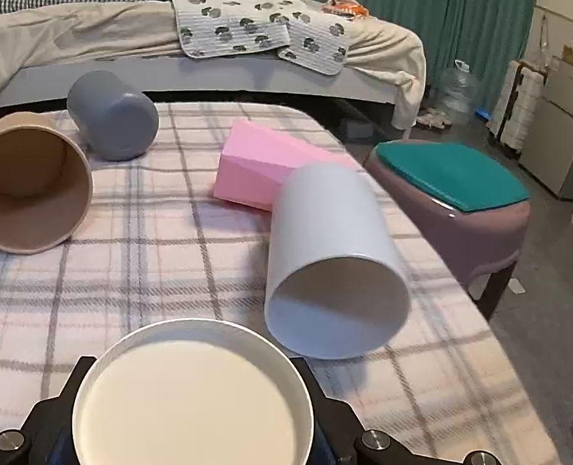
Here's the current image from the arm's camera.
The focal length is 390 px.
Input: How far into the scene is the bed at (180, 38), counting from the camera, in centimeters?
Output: About 120.8 cm.
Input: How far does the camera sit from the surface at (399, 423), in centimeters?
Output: 17.4 cm from the camera.
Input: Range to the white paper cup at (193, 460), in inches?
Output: Depth: 2.5 in.
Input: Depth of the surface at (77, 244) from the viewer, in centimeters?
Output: 23.2 cm.
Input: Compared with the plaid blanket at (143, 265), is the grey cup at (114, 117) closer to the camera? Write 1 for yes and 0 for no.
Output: 0
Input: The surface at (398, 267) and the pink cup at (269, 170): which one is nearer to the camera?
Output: The surface at (398, 267) is in front.
